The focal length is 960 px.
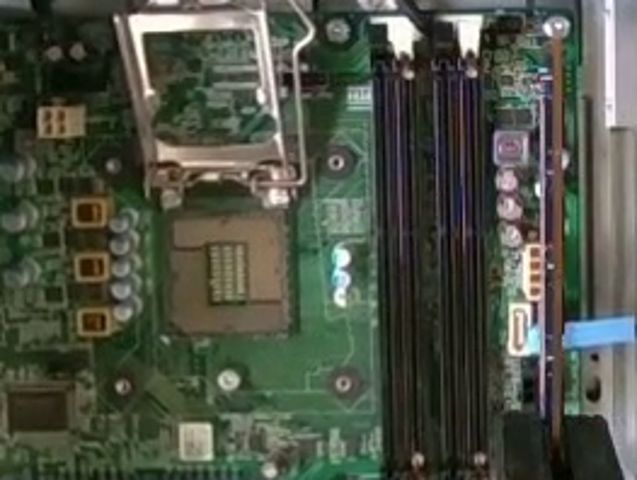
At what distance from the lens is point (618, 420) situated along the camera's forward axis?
334 millimetres

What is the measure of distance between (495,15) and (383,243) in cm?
8.3

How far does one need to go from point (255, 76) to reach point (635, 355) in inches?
6.40

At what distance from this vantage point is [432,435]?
0.326 metres

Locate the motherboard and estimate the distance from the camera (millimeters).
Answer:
[197, 330], 336 millimeters

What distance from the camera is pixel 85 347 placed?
1.138 ft

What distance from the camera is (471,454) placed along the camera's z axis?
0.324 m

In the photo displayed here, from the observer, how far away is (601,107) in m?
0.311

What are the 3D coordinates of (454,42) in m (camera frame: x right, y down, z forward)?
(0.043, -0.063, 0.298)

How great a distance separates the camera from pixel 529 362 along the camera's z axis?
1.042 feet

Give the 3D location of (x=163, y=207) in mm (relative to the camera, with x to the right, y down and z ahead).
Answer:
(-50, -12, 333)

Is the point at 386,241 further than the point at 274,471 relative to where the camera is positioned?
No

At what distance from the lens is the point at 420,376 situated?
1.062 ft

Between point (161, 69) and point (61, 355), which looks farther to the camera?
point (61, 355)

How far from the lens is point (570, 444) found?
15.1 centimetres

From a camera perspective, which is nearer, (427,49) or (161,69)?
(427,49)

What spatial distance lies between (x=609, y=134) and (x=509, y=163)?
4.0 cm

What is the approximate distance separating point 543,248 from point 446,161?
4.2 centimetres
